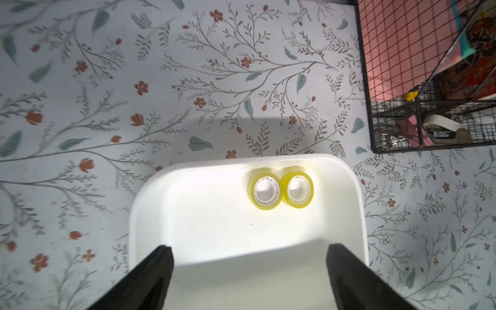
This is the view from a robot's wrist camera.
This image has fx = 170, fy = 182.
Compared with the jaws, the yellow-tinted tape roll at <293, 202> is off to the right.
Counting only the direction the gripper points, the yellow-tinted tape roll at <293, 202> is ahead of the jaw tips by 0.12 m.
